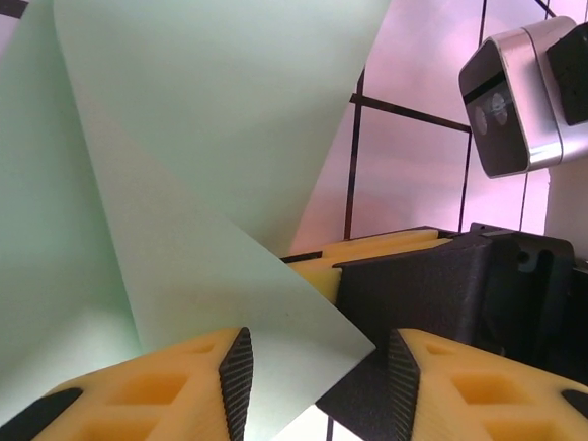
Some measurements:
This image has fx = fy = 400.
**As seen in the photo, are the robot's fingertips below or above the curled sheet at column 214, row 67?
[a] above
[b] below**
[b] below

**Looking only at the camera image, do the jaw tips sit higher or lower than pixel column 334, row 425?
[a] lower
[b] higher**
[b] higher

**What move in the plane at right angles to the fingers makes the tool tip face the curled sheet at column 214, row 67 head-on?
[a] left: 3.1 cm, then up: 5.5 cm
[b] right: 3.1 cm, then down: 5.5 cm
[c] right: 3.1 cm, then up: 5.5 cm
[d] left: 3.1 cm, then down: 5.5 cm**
[a] left: 3.1 cm, then up: 5.5 cm

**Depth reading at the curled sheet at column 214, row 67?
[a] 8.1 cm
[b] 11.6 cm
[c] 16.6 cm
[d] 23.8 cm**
[b] 11.6 cm

